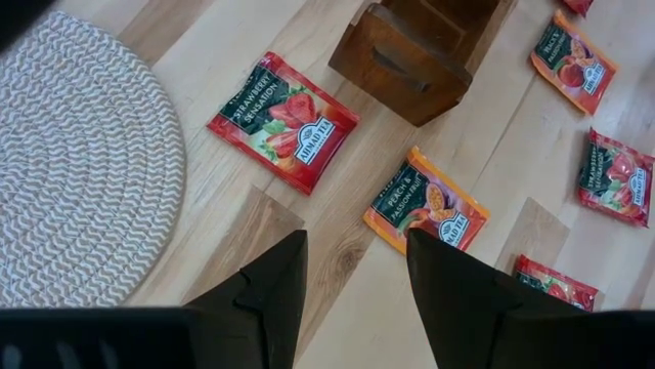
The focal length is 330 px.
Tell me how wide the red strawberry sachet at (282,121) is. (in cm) 7.1
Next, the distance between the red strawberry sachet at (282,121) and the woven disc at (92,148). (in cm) 10.6
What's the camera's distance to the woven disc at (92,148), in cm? 17.9
